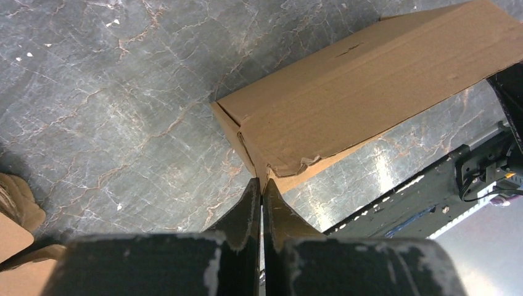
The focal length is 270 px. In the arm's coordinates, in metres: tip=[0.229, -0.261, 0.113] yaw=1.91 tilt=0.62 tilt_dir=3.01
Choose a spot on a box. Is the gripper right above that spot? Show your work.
Box: pixel (298, 119)
Spot straight below the gripper: (229, 135)
Error right in the picture ≈ 0.022 m
Error up in the picture ≈ 0.033 m
Picture right, in the arm's axes = (cos(yaw), sin(yaw)) = (cos(1.91), sin(1.91)) = (-0.333, 0.943)
Picture up, in the arm's axes = (-sin(yaw), cos(yaw)) = (-0.943, -0.333)
Move = error right * picture right + error up * picture up = 0.022 * (-0.333, 0.943) + 0.033 * (-0.943, -0.333) = (-0.038, 0.010) m
New position = tip + move = (0.229, -0.261) + (-0.038, 0.010) = (0.191, -0.251) m
Distance to move = sqrt((-0.038)^2 + 0.010^2) = 0.039 m
Lined up (within 0.02 m)? 0.039 >= 0.02, so no
